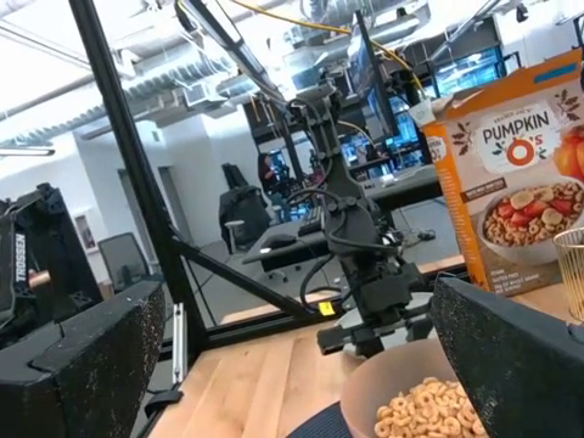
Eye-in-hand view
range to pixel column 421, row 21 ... 5287 millimetres.
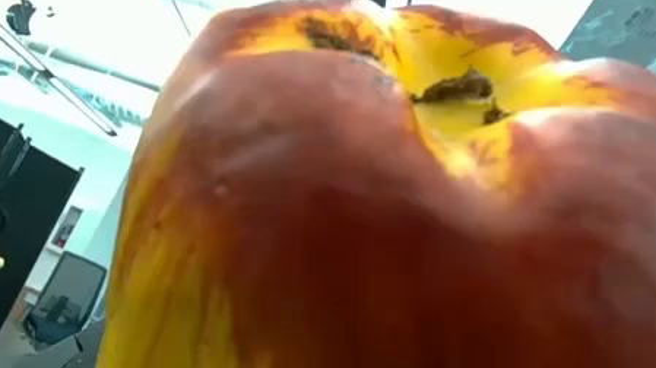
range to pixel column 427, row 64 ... 83 millimetres.
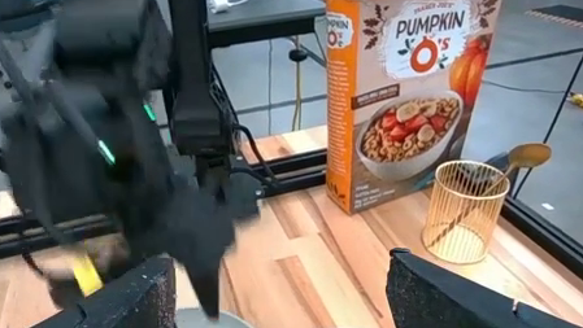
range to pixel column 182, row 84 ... 523 millimetres.
